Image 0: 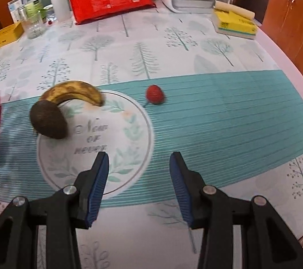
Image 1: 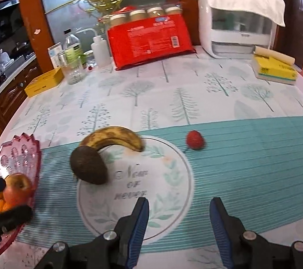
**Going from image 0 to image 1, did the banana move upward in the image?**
no

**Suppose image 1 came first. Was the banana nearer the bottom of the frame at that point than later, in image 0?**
yes

